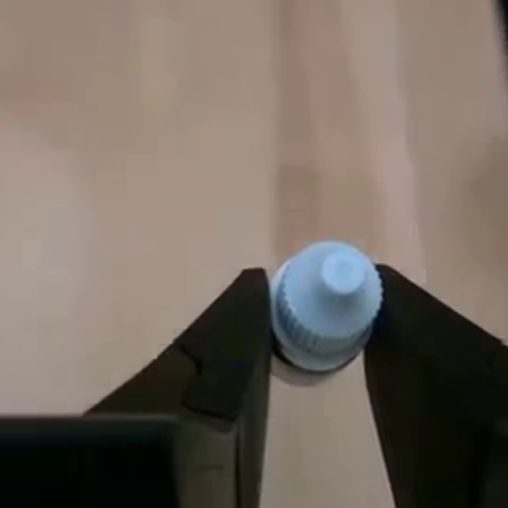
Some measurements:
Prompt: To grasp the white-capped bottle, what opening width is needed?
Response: 1.6 centimeters.

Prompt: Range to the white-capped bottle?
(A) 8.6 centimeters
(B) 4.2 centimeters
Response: A

